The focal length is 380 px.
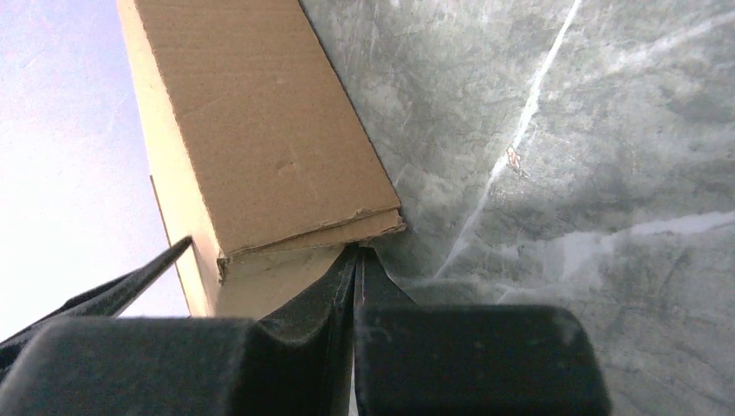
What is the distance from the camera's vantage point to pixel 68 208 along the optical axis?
2.207ft

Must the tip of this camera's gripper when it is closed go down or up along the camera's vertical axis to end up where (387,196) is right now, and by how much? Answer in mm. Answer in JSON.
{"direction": "up", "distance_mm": 22}

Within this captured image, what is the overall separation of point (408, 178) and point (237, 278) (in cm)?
6.4

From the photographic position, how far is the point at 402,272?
0.465ft

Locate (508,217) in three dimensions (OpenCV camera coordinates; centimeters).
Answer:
(3.4, 0.3, 9.4)

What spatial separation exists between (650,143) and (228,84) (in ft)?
0.40

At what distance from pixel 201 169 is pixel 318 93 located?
0.173ft

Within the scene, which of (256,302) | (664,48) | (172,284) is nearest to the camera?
(664,48)

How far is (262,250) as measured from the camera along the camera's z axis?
0.11 metres

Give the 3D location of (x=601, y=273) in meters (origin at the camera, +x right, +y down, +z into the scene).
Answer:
(0.047, 0.014, 0.077)

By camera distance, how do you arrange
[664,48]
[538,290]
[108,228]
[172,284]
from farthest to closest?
[172,284] → [108,228] → [538,290] → [664,48]

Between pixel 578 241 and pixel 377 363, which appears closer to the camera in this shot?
pixel 377 363

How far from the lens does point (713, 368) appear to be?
0.212 feet

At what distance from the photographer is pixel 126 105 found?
25.68 inches

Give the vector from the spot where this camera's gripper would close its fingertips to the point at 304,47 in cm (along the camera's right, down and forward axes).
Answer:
(-2.2, -8.2, 0.1)

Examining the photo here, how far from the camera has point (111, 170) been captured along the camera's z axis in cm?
68.4

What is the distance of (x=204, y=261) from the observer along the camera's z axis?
14.3 cm

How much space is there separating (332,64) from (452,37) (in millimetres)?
67

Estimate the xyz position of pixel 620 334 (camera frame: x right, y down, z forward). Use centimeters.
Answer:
(5.1, 2.7, 7.7)

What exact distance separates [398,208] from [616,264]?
7.0cm

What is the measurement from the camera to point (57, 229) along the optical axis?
26.65 inches

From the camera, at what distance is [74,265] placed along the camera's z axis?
0.72 meters

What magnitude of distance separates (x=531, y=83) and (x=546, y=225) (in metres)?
0.03

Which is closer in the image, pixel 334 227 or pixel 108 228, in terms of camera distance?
pixel 334 227

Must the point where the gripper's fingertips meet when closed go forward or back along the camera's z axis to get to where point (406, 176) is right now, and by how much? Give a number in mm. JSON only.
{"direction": "back", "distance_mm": 23}

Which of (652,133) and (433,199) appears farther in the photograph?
(433,199)

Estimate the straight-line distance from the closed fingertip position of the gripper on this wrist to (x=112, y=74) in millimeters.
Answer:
685
